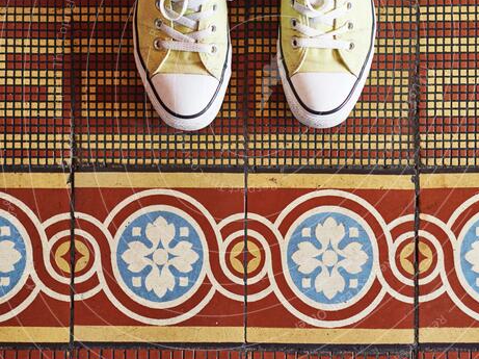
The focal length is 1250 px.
> Please tell me the depth of the yellow sneaker at 326,26 as seen from the camera. Tell me briefly.
Estimated at 4.6 feet.
> How far does the white rubber toe cap at 185,93 lie from the point of view of this shot? Tell me briefly.
Its depth is about 4.5 feet.
> Taking depth into account, what's the distance between the yellow sneaker at 326,26 and the white rubber toe cap at 185,93? Tell me briefly.
Approximately 0.6 feet.
